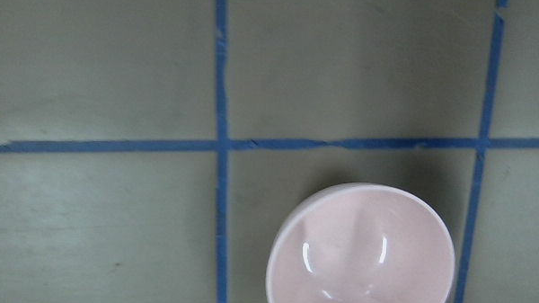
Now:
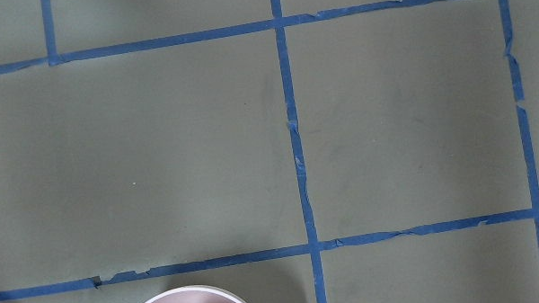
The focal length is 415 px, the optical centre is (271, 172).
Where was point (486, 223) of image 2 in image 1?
[424, 146]
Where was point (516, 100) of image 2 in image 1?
[497, 6]
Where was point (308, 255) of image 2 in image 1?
[214, 153]
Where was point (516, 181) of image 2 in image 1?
[470, 104]
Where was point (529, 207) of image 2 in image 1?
[475, 136]
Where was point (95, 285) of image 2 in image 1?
out of view
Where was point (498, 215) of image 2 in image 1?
[439, 140]
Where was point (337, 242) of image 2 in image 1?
[250, 143]
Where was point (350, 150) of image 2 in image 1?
[286, 31]
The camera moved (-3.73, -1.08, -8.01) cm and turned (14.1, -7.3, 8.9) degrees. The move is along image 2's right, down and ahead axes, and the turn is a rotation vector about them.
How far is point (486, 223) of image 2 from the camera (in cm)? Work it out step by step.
In image 1: (424, 146)
Lens distortion: small
Corrected for the turn = (424, 146) rotated by (-14.1, 7.3, -8.9) degrees = (491, 221)
Parallax in x = 491 − 486 = 5 px, too small to triangulate
Estimated depth ≈ 43.2 cm
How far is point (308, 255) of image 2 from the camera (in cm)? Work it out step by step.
In image 1: (214, 153)
Lens distortion: small
Corrected for the turn = (214, 153) rotated by (-14.1, 7.3, -8.9) degrees = (272, 261)
Parallax in x = 272 − 308 = -36 px
Pixels from centre = 272 − 271 = 1 px
Depth = (focal length × move right − pixels from centre × move ahead) ÷ parallax = (415 × (-3.73) − 1 × (-8.01)) ÷ (-36) = (-1547.95 − (-8.01)) ÷ (-36) = -1539.94 ÷ (-36) = 42.8 cm
